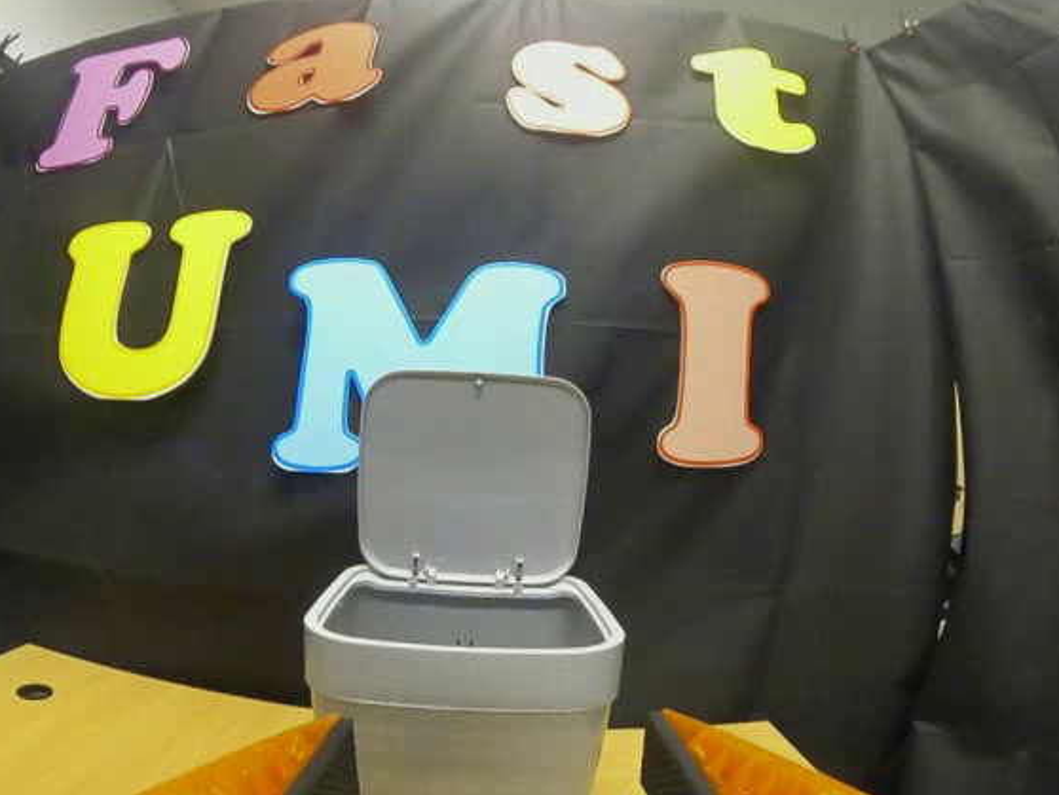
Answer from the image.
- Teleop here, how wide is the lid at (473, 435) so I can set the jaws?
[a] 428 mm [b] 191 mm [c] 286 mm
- b
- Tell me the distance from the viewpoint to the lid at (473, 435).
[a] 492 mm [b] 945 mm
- a
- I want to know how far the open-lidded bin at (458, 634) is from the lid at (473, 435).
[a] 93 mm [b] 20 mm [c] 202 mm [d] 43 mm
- c
